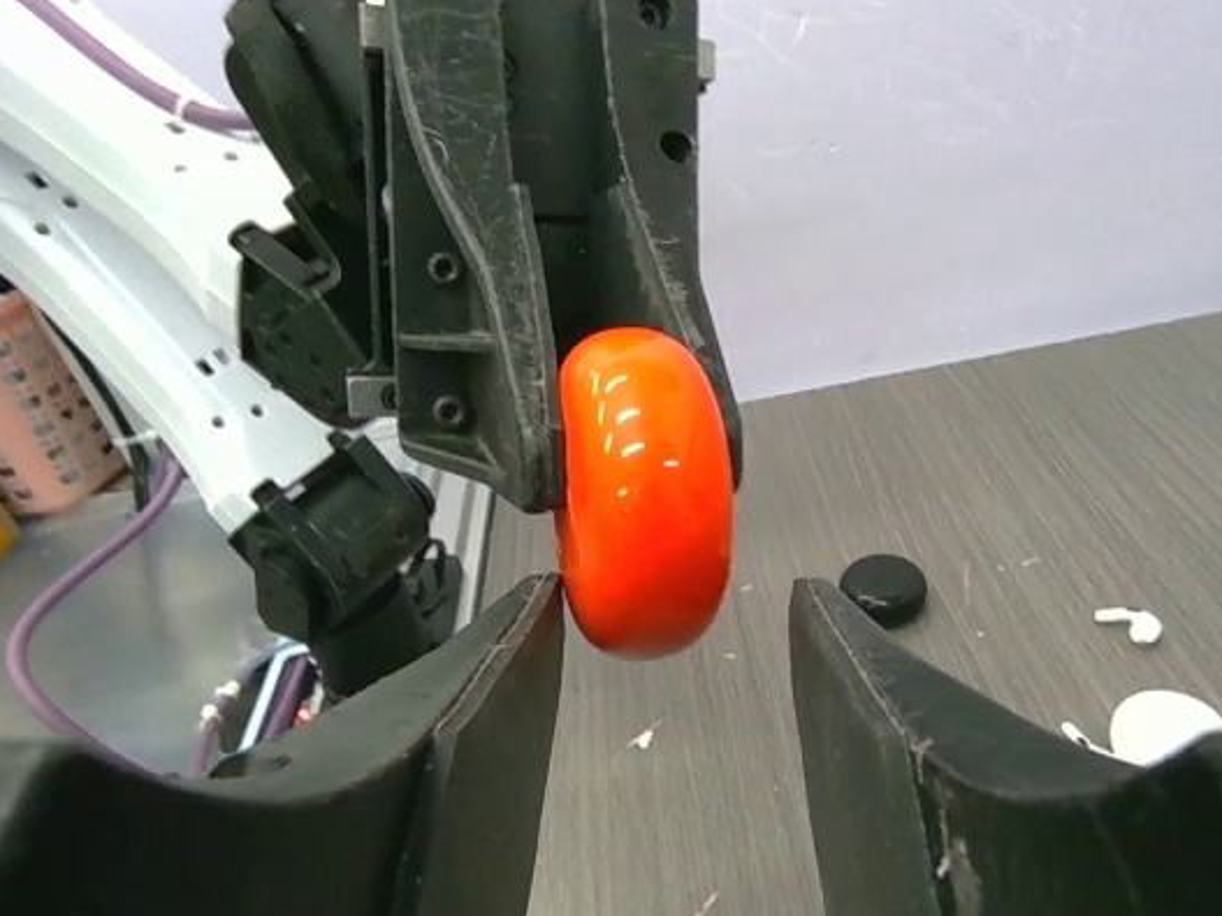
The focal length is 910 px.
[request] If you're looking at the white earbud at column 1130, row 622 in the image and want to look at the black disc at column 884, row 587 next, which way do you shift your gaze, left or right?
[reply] Left
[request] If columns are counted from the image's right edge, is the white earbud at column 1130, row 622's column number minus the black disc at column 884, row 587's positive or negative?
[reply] Negative
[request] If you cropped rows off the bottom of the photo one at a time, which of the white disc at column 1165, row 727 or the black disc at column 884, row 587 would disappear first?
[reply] The white disc
